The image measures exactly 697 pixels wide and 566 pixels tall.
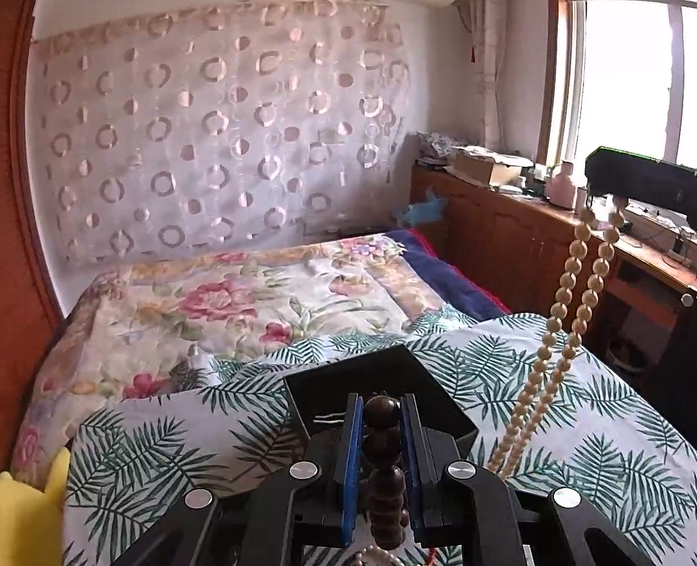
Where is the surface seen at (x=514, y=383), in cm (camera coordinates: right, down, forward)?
(19.6, 11.7, 35.9)

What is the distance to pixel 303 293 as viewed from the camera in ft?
3.691

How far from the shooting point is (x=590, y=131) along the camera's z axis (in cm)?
145.1

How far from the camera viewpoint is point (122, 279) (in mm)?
1114

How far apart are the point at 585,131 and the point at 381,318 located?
5.505ft

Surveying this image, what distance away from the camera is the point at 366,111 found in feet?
6.317

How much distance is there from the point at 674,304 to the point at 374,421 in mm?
1310

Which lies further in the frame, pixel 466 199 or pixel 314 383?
pixel 466 199

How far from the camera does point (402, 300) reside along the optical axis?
3.511ft

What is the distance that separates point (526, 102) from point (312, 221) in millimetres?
1548

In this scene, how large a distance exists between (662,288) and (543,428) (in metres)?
1.065

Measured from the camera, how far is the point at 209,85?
1.557 metres

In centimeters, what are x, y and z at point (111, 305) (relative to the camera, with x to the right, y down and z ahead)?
(-81.1, 5.2, 96.0)

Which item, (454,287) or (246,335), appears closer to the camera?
(246,335)

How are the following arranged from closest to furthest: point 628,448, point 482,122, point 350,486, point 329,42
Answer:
point 350,486 < point 628,448 < point 329,42 < point 482,122

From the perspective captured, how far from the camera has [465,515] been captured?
60 millimetres

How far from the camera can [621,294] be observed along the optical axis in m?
1.003

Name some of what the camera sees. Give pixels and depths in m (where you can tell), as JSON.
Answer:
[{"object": "cream pearl necklace", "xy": [567, 325]}, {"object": "cluttered wooden cabinet", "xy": [522, 230], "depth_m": 1.459}, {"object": "black tray", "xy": [322, 386], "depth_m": 0.312}, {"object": "leaf-print cloth", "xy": [605, 442], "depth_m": 0.264}]
